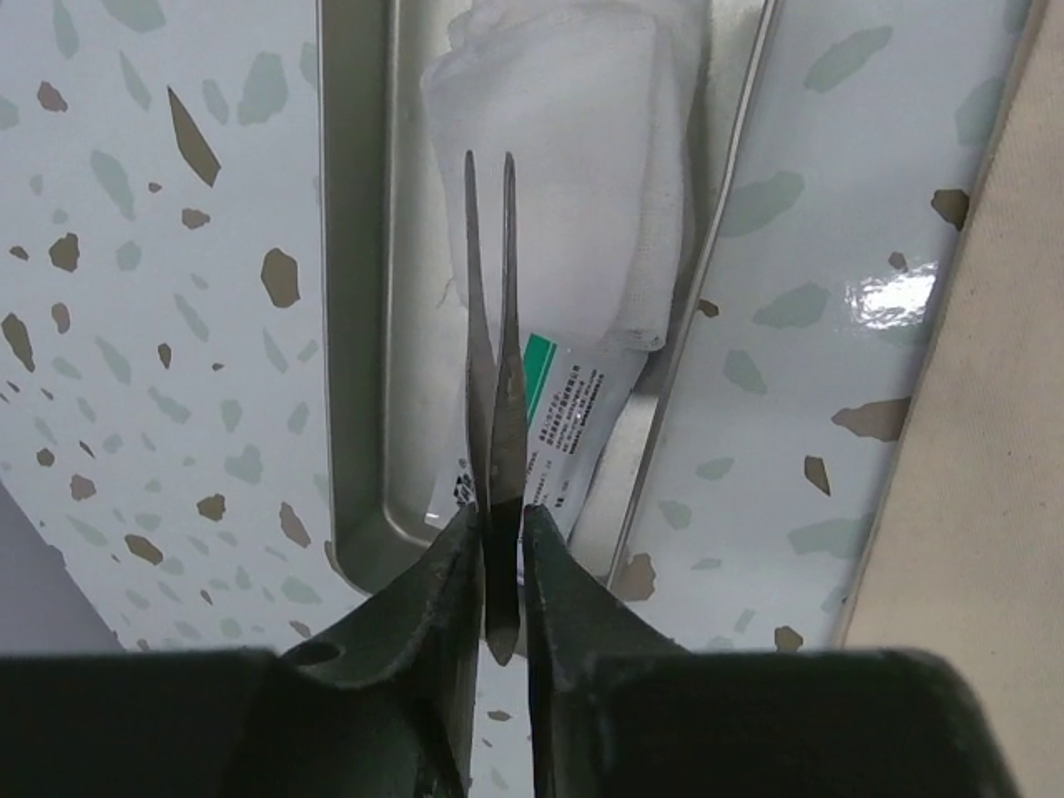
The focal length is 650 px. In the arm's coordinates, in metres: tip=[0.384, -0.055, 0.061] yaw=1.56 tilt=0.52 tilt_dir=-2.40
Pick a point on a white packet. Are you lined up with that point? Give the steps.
White packet: pixel (577, 389)
Spot straight below the gripper: (563, 430)
Gap right in the image ≈ 0.004 m
Gap up in the image ≈ 0.014 m
Image right, in the arm's axes = (cos(yaw), sin(yaw)) = (cos(1.56), sin(1.56)) = (0.011, 1.000)
Image up, in the arm's axes = (-sin(yaw), cos(yaw)) = (-1.000, 0.011)
Move = gap right · image right + gap up · image up = 0.004 · (0.011, 1.000) + 0.014 · (-1.000, 0.011) = (-0.014, 0.004) m
Goal = tip + move = (0.384, -0.055) + (-0.014, 0.004) = (0.370, -0.051) m
Distance to move = √((-0.014)² + 0.004²) = 0.015 m
Lined up (within 0.02 m)? 0.015 < 0.02, so yes
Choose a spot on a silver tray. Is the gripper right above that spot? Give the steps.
Silver tray: pixel (393, 311)
Spot straight below the gripper: (563, 430)
Gap right in the image ≈ -0.053 m
Gap up in the image ≈ 0.027 m
Image right, in the arm's axes = (cos(yaw), sin(yaw)) = (cos(1.56), sin(1.56)) = (0.011, 1.000)
Image up, in the arm's axes = (-sin(yaw), cos(yaw)) = (-1.000, 0.011)
Move = gap right · image right + gap up · image up = -0.053 · (0.011, 1.000) + 0.027 · (-1.000, 0.011) = (-0.028, -0.053) m
Goal = tip + move = (0.384, -0.055) + (-0.028, -0.053) = (0.356, -0.108) m
Distance to move = √((-0.028)² + (-0.053)²) = 0.060 m
Lined up (within 0.02 m)? 0.060 ≥ 0.02, so no
